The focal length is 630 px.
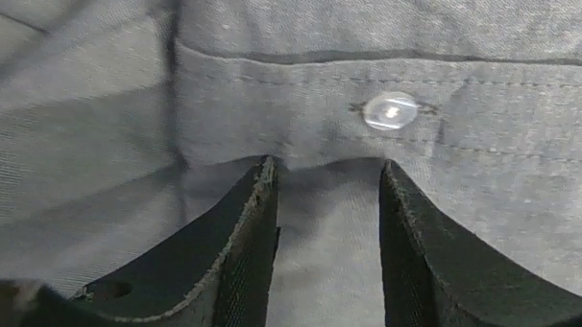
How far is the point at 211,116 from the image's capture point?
0.467 ft

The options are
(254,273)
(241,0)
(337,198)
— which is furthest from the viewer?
(337,198)

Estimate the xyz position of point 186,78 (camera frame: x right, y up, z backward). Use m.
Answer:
(-0.023, 0.019, -0.139)

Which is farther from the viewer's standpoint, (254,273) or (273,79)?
(273,79)

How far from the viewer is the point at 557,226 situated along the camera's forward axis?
0.154 m

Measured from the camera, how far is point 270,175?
135 millimetres

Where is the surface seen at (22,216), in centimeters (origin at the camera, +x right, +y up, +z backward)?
(-6.0, -1.1, -14.6)

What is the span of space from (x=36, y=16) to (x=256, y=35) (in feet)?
0.153

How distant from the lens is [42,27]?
134 mm

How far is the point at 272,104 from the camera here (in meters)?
0.139

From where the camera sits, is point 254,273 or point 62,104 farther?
point 62,104

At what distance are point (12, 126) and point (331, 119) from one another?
0.069 meters

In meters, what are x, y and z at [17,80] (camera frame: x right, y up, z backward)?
(-0.057, 0.018, -0.132)

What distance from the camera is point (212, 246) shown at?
0.094 metres

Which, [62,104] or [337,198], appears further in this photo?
[337,198]

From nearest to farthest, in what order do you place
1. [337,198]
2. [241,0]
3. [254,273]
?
[254,273] < [241,0] < [337,198]

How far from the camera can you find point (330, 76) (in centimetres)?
13.6

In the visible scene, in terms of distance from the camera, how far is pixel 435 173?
0.484 feet

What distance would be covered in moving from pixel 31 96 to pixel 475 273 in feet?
0.324

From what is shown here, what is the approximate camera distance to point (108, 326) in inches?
1.71
